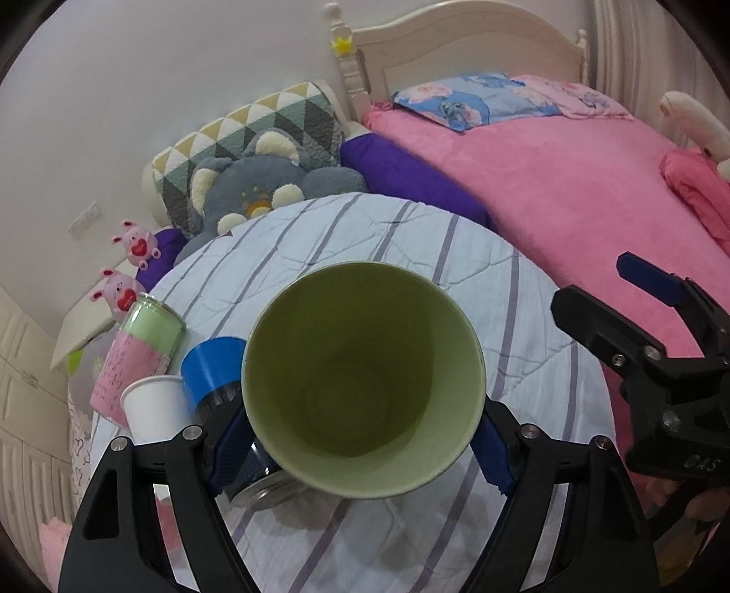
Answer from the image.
- What is the depth value of the pale green cup at <363, 383>? Answer in m. Roughly is fine.
- I'd estimate 0.14 m.
- What is the depth value of the striped quilt at <365, 237>? Answer in m. Roughly is fine.
- I'd estimate 0.28 m.
- What is the depth value of the pink bed at <570, 192>? Answer in m. Roughly is fine.
- I'd estimate 0.47 m.
- What is the depth value of the blue-capped dark jar at <215, 379>? Answer in m. Roughly is fine.
- I'd estimate 0.16 m.
- What is the depth value of the surface at <344, 473>? Answer in m. Roughly is fine.
- I'd estimate 0.09 m.
